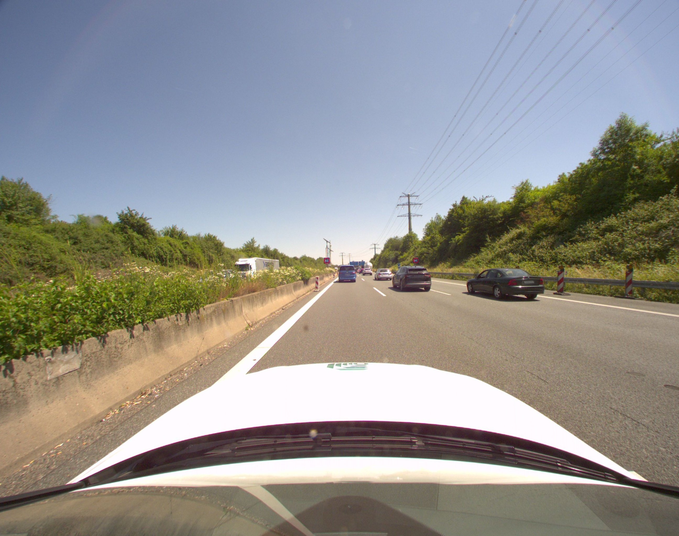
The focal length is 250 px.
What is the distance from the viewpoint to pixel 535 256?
22.8 m

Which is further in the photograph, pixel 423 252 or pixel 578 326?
pixel 423 252

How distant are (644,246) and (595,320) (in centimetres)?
1316

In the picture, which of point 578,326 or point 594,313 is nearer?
point 578,326

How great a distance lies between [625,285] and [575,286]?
307 centimetres

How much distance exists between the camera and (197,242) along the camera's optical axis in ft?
163

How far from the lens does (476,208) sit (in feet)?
129

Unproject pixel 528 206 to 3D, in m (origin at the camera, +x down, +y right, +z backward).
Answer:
(-7.65, 23.80, -32.88)

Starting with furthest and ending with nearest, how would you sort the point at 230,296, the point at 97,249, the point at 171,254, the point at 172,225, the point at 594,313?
the point at 172,225 > the point at 171,254 > the point at 97,249 > the point at 594,313 > the point at 230,296

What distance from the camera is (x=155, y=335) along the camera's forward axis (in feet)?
11.9

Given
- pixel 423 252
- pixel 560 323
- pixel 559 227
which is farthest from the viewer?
pixel 423 252

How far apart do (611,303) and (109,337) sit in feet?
47.9

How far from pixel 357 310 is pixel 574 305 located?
7.96 metres

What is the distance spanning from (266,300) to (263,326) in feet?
6.14

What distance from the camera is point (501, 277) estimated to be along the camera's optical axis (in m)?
11.5

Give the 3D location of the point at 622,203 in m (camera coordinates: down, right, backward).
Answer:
(-4.85, 21.52, -19.66)

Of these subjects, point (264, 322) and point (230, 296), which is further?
point (264, 322)

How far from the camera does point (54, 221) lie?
30.0 m

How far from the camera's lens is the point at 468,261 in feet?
122

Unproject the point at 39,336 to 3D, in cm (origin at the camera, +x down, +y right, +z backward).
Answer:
(62, -273, -228)

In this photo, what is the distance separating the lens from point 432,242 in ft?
183

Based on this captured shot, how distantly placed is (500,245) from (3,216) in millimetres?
49673

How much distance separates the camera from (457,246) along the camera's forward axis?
44539 millimetres
